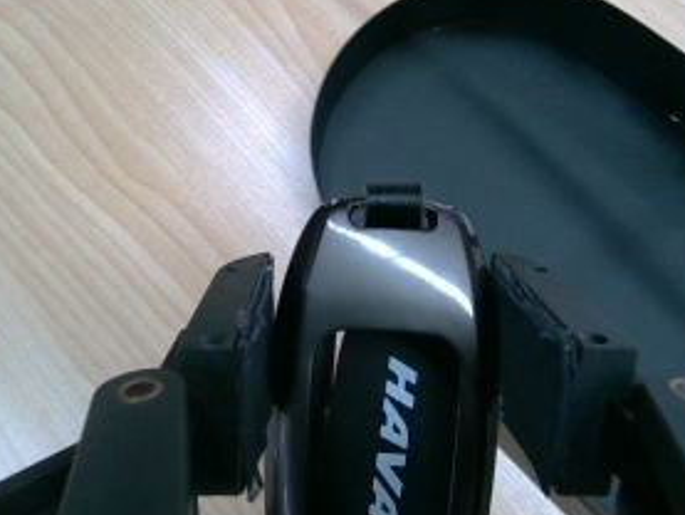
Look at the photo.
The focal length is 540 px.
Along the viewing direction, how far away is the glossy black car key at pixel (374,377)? 8.2 cm.
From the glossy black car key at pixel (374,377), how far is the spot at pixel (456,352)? 1.3 cm.
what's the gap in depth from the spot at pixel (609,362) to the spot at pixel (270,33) 19.5 cm.
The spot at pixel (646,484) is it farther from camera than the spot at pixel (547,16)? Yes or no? No.
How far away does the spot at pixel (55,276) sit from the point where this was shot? 23.5 cm.
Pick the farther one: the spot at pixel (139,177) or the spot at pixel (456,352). The spot at pixel (139,177).
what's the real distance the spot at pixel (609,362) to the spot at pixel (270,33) 24.1 cm.
